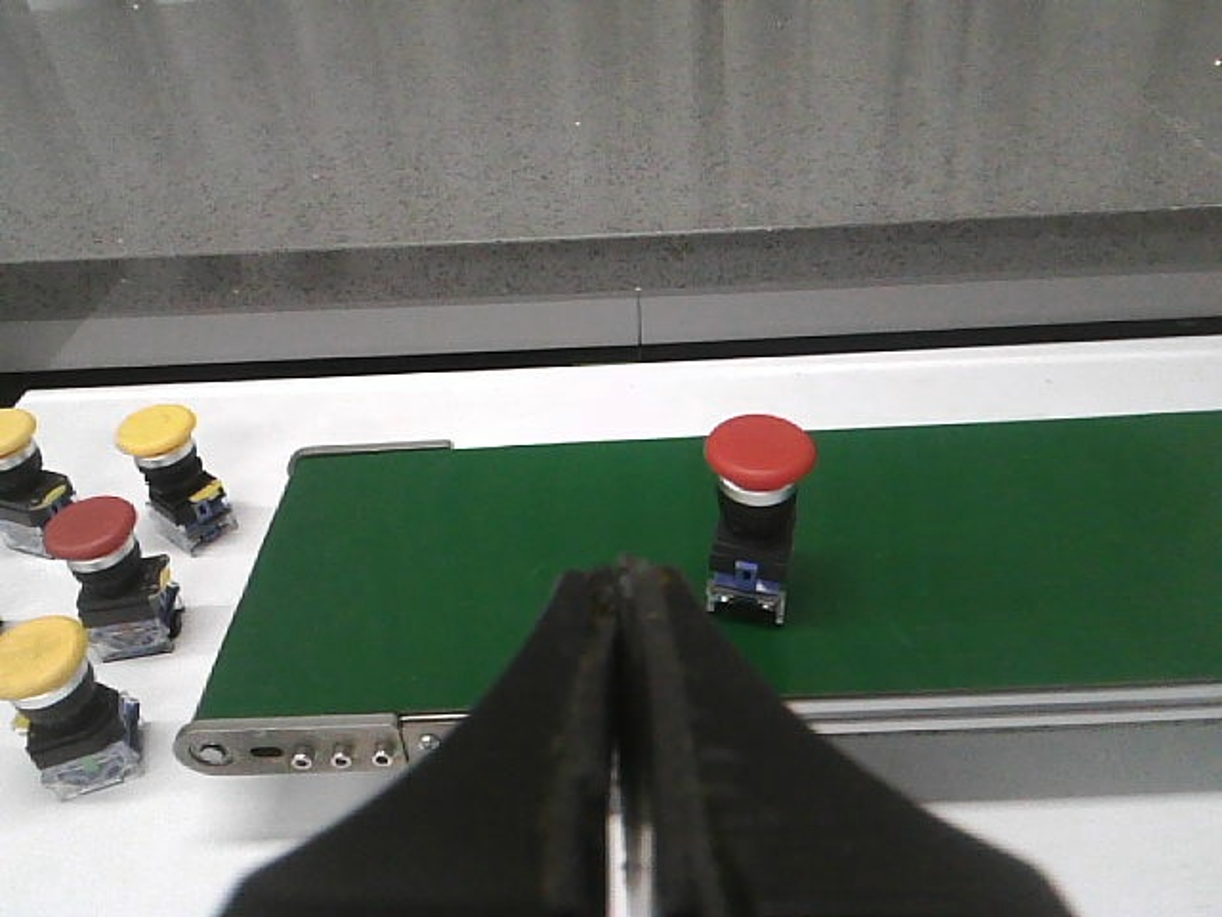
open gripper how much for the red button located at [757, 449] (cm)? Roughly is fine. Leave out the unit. 4
